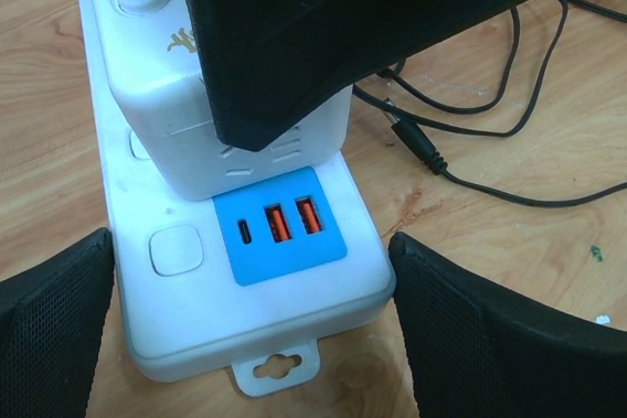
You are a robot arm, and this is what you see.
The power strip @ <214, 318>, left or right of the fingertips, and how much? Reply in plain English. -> Looks like 1.1 centimetres to the left.
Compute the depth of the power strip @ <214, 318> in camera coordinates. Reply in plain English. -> It's about 12.8 centimetres away.
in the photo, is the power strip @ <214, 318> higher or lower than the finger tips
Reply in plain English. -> The power strip @ <214, 318> is lower in the photo.
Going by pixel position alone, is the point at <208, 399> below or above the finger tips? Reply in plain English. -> In the photo, the point at <208, 399> is below the finger tips.
